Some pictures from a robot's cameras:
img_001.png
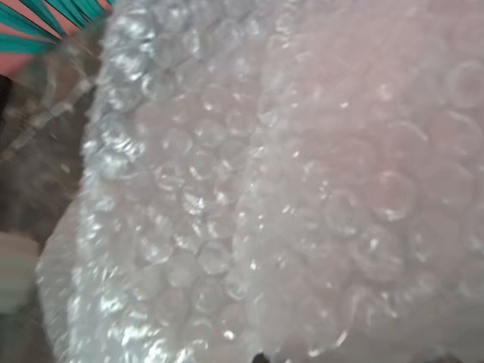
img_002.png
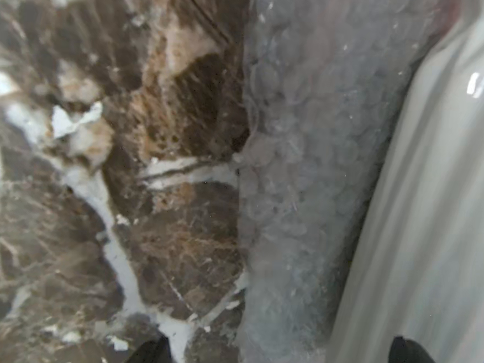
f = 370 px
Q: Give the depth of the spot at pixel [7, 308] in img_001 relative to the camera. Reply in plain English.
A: The camera is separated from the spot at pixel [7, 308] in img_001 by 32.7 cm.
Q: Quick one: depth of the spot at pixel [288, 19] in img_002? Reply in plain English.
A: The estimated depth of the spot at pixel [288, 19] in img_002 from the camera is 10.4 cm.
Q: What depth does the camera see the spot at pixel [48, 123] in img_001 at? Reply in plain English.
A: The estimated depth of the spot at pixel [48, 123] in img_001 from the camera is 42.0 cm.
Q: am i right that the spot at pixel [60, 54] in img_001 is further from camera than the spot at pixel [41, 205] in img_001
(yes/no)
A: Yes
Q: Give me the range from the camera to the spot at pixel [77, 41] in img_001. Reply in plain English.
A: The spot at pixel [77, 41] in img_001 lies at roughly 43.9 cm from the camera.
